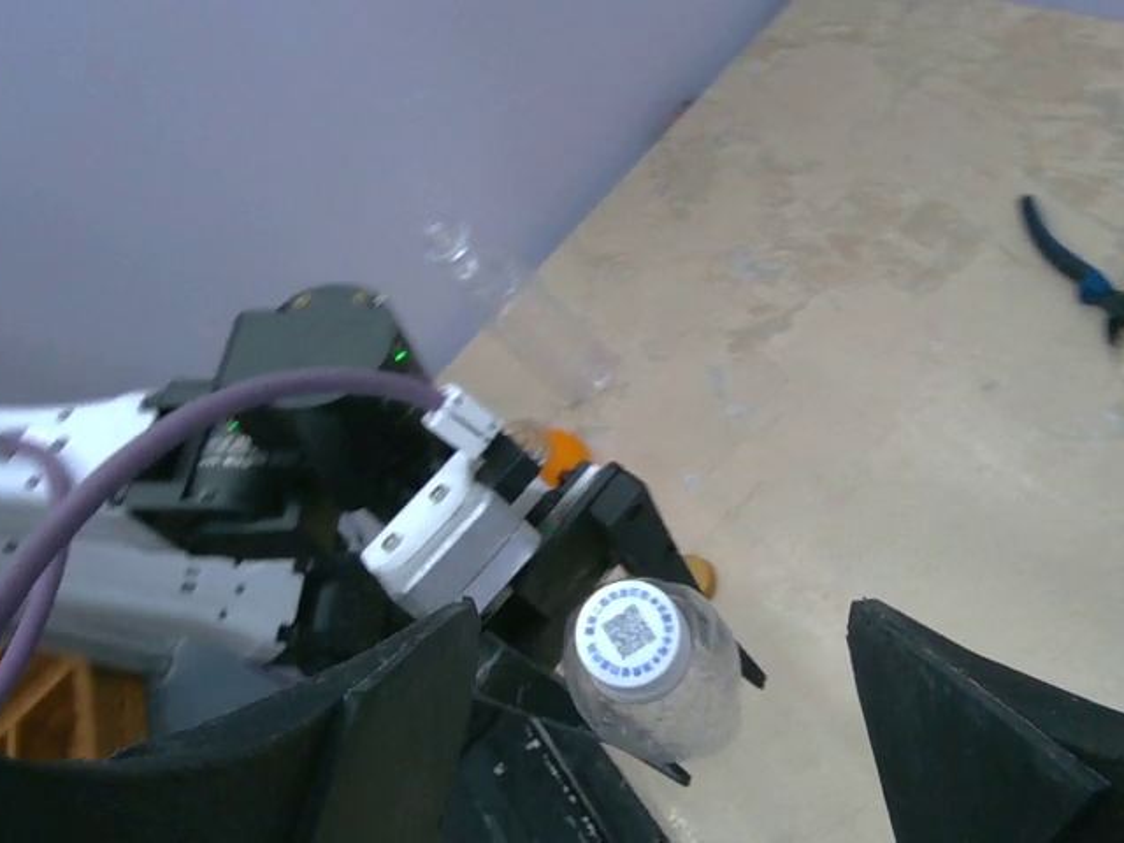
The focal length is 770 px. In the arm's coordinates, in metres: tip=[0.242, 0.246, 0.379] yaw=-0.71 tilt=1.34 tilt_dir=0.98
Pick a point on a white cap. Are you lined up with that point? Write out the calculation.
White cap: pixel (633, 645)
Going straight down, the gripper lands at: (959, 815)
Error right in the image ≈ -0.034 m
Error up in the image ≈ 0.014 m
Image right, in the arm's axes = (cos(yaw), sin(yaw)) = (cos(-0.71), sin(-0.71)) = (0.758, -0.652)
Image up, in the arm's axes = (-sin(yaw), cos(yaw)) = (0.652, 0.758)
Move = error right * image right + error up * image up = -0.034 * (0.758, -0.652) + 0.014 * (0.652, 0.758) = (-0.017, 0.033) m
Target = tip + move = (0.242, 0.246) + (-0.017, 0.033) = (0.225, 0.279) m
Distance to move = sqrt((-0.017)^2 + 0.033^2) = 0.037 m
Lined up (within 0.02 m)? 0.037 >= 0.02, so no
